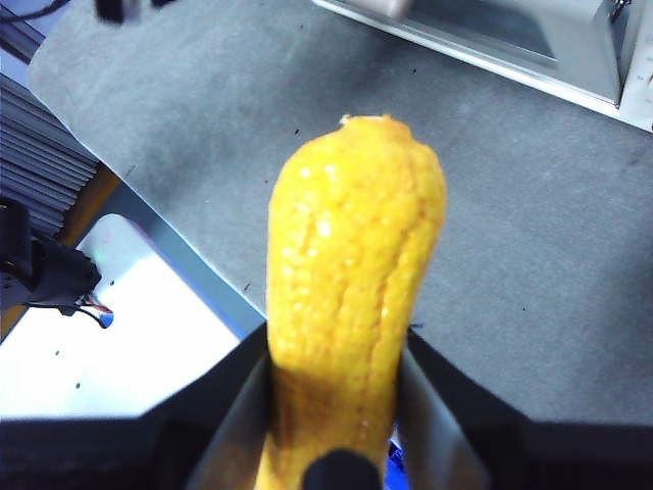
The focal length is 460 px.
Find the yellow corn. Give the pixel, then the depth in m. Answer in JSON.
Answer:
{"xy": [352, 266], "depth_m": 0.091}

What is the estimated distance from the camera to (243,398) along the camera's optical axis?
0.091 metres

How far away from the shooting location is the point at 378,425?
0.106 meters

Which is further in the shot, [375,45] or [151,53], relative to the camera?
[151,53]

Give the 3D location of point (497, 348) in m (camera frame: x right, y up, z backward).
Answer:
(0.115, -0.074, -0.325)

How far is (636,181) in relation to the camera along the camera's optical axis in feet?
1.051

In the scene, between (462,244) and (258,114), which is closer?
(462,244)

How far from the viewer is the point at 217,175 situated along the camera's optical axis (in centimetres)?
47.8

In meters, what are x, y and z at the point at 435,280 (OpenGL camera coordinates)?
(0.078, -0.028, -0.357)

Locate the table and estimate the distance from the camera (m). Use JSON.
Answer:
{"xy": [509, 203], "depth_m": 0.351}

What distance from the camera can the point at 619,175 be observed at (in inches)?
12.83

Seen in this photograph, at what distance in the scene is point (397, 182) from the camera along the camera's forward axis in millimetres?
90

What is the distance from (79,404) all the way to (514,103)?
0.512 m

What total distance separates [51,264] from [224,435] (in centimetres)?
44.5

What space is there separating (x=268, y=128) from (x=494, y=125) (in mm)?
220

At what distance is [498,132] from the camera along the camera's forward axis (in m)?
0.371

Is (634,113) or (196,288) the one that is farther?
(196,288)

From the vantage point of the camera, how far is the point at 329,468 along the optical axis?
0.086 metres

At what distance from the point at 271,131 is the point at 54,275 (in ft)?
0.835

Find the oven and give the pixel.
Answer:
[531,42]
